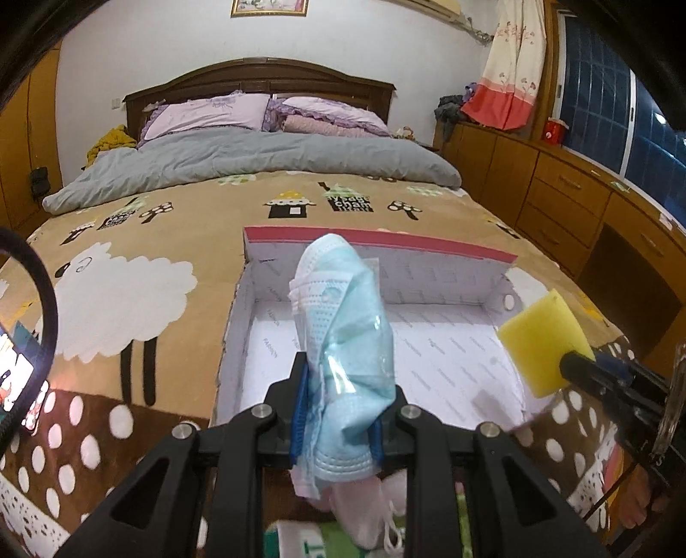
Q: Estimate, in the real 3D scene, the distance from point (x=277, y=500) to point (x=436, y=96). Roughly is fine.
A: 2530 mm
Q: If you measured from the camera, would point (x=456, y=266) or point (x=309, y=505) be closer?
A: point (x=309, y=505)
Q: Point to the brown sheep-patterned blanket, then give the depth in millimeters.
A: (x=128, y=300), 261 mm
